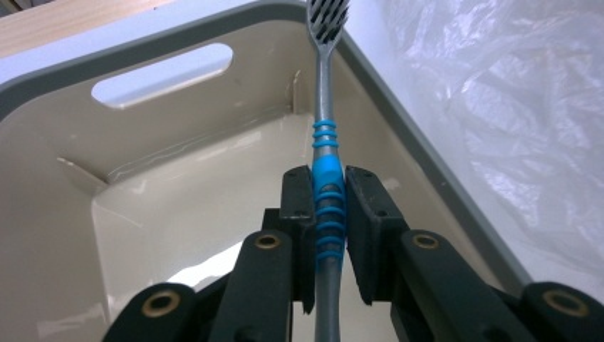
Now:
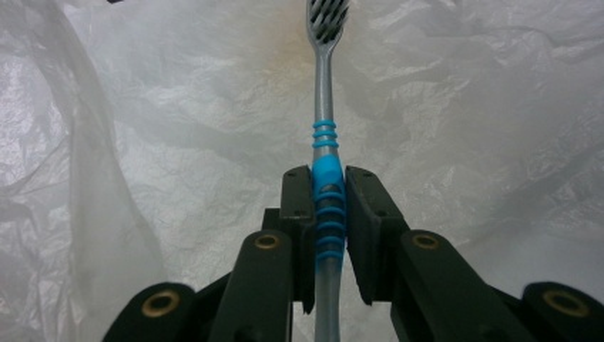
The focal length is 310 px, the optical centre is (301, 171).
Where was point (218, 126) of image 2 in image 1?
[510, 78]
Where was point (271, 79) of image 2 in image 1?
[561, 54]
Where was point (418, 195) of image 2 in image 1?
out of view
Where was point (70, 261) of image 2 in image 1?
hidden
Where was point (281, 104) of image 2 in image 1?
[570, 78]
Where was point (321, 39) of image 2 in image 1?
moved
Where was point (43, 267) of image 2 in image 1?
hidden
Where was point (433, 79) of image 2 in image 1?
out of view
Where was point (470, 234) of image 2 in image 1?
out of view
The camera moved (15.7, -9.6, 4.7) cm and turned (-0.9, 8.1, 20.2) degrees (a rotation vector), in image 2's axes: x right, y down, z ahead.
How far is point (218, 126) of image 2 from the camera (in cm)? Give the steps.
Same point in image 1: (510, 78)
Lens distortion: small
Without the rotation = (510, 78) rotated by (0.9, -8.1, -20.2) degrees = (412, 25)
Parallax in x = 412 − 218 = 194 px
Pixels from centre = 412 − 301 = 111 px
Depth = (focal length × move right − pixels from centre × move ahead) / parallax = (310 × 15.7 − 111 × 4.7) / 194 = (4867 − 521.7) / 194 = 4345.3 / 194 = 22.4 cm
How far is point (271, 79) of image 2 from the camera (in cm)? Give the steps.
Same point in image 1: (561, 54)
Lens distortion: small
Without the rotation = (561, 54) rotated by (0.9, -8.1, -20.2) degrees = (446, -10)
Parallax in x = 446 − 271 = 175 px
Pixels from centre = 446 − 301 = 145 px
Depth = (focal length × move right − pixels from centre × move ahead) / parallax = (310 × 15.7 − 145 × 4.7) / 175 = (4867 − 681.5) / 175 = 4185.5 / 175 = 23.9 cm
